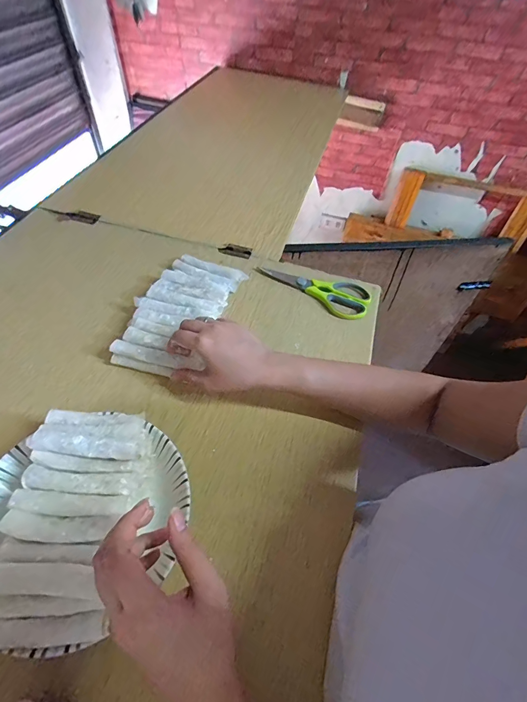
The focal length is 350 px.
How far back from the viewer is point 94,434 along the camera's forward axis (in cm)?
36.9

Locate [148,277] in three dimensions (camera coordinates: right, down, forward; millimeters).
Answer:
(-195, -126, 594)

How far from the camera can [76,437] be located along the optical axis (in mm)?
356

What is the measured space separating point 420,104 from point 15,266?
1.397 meters

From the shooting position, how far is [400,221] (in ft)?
4.922

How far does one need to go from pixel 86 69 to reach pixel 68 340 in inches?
59.92

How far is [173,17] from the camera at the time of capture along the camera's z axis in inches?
48.94

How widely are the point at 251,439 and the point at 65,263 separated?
46.6 cm

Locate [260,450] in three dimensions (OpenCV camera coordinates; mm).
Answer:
(-4, 123, 430)

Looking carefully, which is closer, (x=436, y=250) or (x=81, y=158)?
(x=436, y=250)

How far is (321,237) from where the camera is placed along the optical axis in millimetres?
1695

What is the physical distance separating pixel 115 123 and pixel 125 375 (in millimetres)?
1603

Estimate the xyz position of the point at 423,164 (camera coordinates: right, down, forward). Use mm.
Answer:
(618, -723, 1350)

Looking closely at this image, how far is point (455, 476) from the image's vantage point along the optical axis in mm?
278

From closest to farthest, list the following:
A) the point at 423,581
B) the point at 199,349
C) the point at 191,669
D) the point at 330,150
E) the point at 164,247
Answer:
the point at 191,669, the point at 423,581, the point at 199,349, the point at 164,247, the point at 330,150

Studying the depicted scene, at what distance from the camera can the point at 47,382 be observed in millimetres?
471

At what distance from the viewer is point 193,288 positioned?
54.6 centimetres

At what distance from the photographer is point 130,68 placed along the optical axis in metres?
1.408

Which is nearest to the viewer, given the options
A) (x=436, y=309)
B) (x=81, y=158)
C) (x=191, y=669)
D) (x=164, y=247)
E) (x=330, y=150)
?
(x=191, y=669)

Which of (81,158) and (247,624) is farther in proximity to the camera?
(81,158)

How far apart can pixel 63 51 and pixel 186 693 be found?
193.7 cm

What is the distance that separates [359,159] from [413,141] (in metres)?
0.201

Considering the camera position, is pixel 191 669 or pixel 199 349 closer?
pixel 191 669
